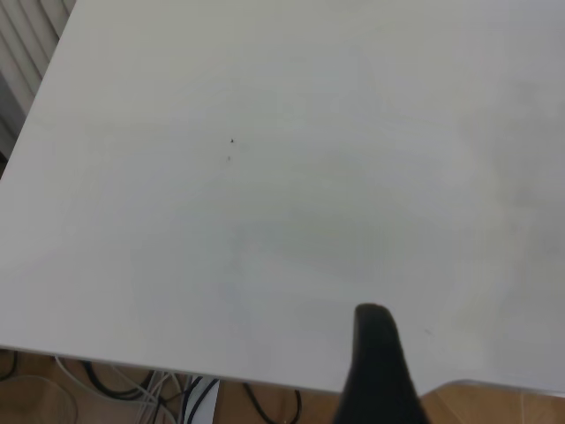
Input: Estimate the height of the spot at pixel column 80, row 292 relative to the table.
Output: 0.0 centimetres
